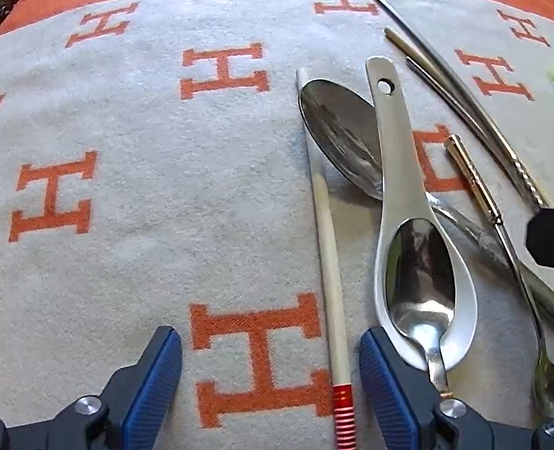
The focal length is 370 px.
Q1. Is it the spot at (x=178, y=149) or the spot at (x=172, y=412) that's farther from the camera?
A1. the spot at (x=178, y=149)

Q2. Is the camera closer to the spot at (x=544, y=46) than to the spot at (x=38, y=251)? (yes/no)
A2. no

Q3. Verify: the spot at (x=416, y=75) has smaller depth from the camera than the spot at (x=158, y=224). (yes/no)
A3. no

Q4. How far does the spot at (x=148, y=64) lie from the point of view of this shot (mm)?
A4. about 191 millimetres

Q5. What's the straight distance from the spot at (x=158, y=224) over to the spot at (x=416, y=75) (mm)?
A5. about 163 millimetres

